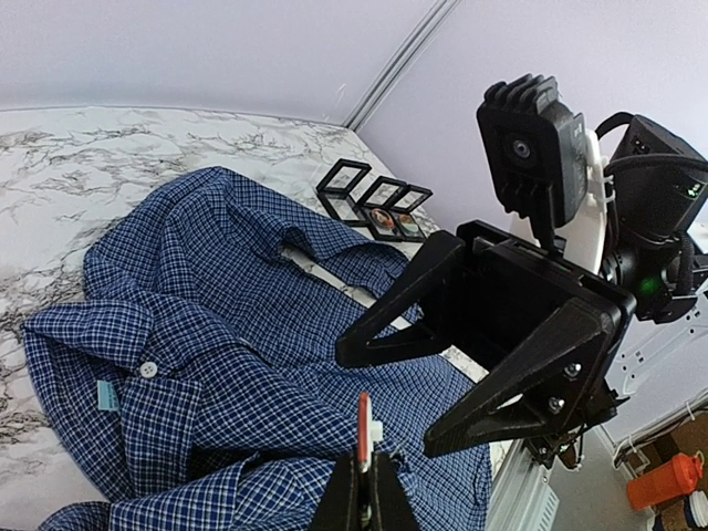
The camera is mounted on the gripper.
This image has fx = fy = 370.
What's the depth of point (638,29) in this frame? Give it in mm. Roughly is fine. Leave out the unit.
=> 475
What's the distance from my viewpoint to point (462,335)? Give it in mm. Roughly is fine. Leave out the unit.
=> 193
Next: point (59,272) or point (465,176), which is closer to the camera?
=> point (59,272)
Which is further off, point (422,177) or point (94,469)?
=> point (422,177)
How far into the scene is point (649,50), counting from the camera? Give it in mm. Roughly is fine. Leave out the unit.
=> 474
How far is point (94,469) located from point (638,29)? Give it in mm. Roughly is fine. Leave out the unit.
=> 976
